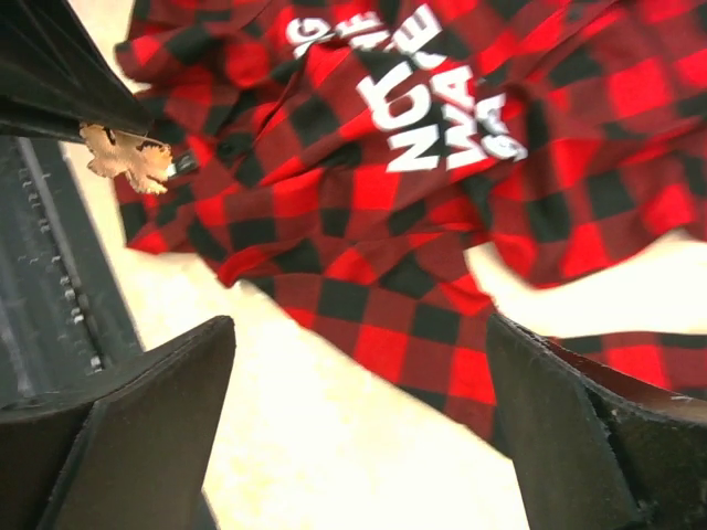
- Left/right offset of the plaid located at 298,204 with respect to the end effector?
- Left by 0.048 m
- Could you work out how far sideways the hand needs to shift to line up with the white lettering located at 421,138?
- Right by 0.043 m
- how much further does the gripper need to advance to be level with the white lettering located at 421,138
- 0.187 m
